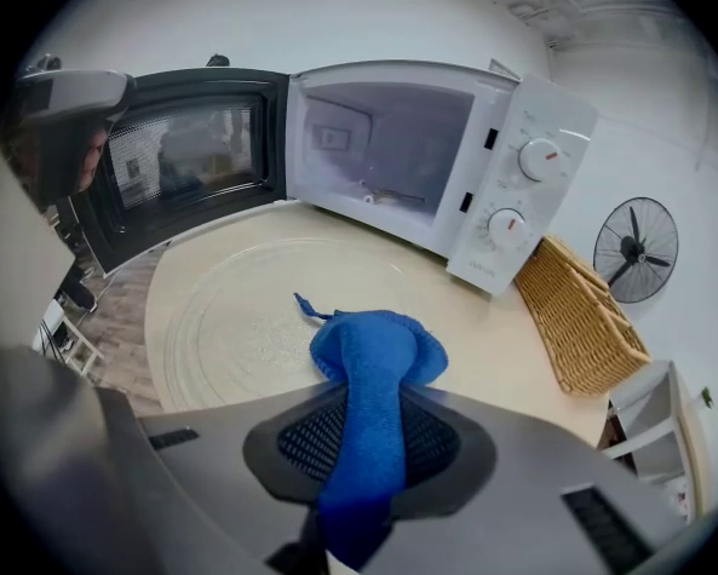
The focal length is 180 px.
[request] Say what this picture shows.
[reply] A gripper holds a blue cloth over a clear glass plate on a pale table, in front of an open white microwave with a wicker basket beside it.
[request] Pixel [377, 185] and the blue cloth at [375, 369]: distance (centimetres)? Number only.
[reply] 45.2
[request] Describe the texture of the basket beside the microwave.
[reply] woven wicker
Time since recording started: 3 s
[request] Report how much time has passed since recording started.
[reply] 3 seconds have passed since recording started.
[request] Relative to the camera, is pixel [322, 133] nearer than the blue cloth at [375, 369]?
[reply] no
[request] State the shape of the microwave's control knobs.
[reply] The knobs are round.
